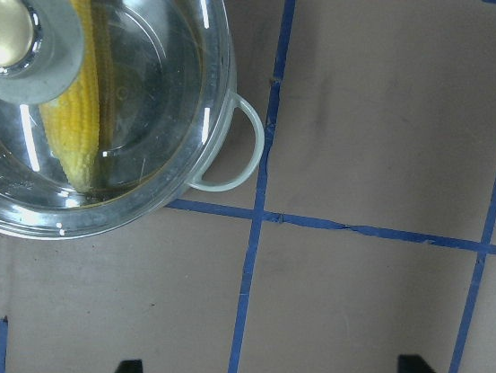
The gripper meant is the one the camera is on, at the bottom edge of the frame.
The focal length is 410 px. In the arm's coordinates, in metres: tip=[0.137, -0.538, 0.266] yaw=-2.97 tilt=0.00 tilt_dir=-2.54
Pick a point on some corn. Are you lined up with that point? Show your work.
Corn: at (70, 117)
Spot straight below the gripper: (248, 249)
Offset right in the picture ~ -0.136 m
Offset up in the picture ~ 0.122 m
Picture right, in the arm's axes = (cos(yaw), sin(yaw)) = (cos(-2.97), sin(-2.97)) = (-0.985, -0.171)
Picture up, in the arm's axes = (-sin(yaw), cos(yaw)) = (0.171, -0.985)
Move = offset right * picture right + offset up * picture up = -0.136 * (-0.985, -0.171) + 0.122 * (0.171, -0.985) = (0.155, -0.097) m
Target = tip + move = (0.137, -0.538) + (0.155, -0.097) = (0.292, -0.635) m
Length of the move = sqrt(0.155**2 + (-0.097)**2) = 0.183 m
Lined up (within 0.02 m)? 0.183 >= 0.02, so no
